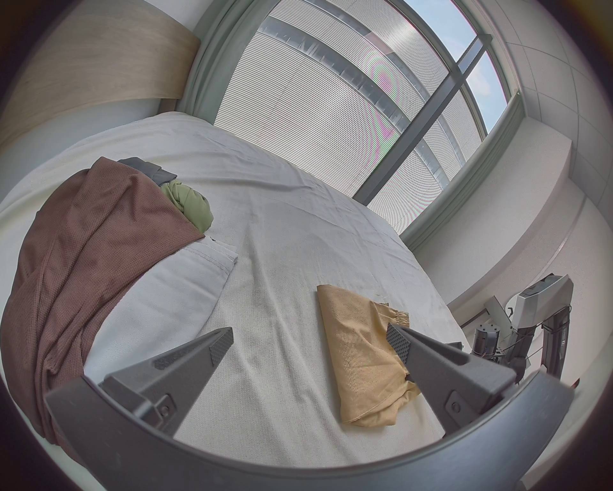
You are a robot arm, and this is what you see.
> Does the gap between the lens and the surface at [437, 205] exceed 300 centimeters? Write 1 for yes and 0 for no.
0
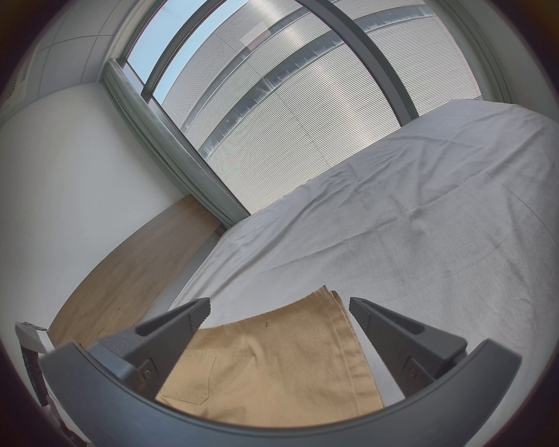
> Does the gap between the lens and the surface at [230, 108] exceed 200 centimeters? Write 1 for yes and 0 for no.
0
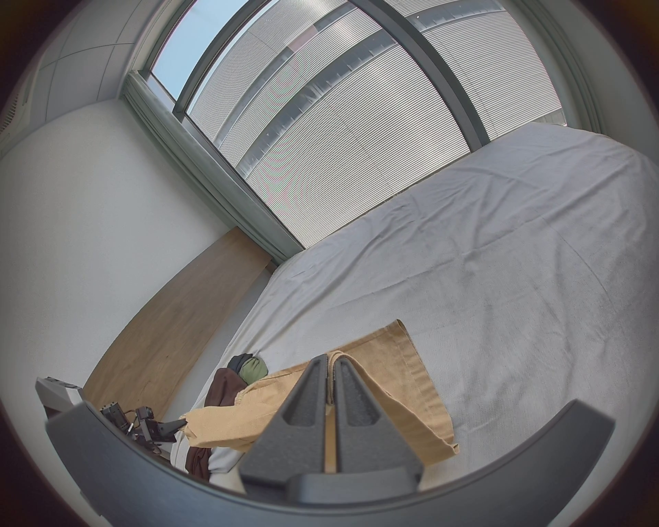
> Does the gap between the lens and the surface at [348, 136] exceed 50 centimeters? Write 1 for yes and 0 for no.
1
